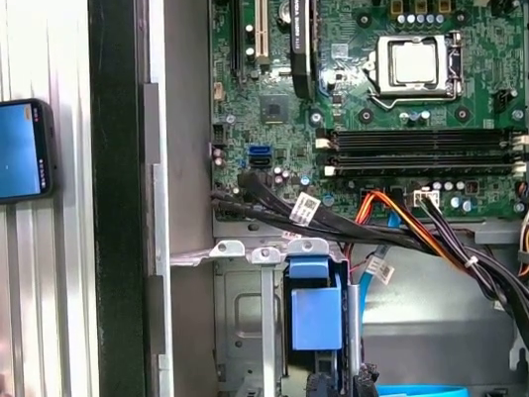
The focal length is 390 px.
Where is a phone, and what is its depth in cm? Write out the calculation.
Position in the image: (22, 148)
Endpoints: (27, 99), (27, 199)
Size in pixels = 199 - 99 = 100 px
Actual size ≈ 7.9 cm
Distance from the camera = focal length × actual size / size in pixels = 390 × 7.9 / 100 = 30.8 cm
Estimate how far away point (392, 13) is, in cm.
29.8
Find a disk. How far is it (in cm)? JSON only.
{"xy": [317, 316], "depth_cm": 16.7}
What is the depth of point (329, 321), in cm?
16.7
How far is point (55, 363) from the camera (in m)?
0.328
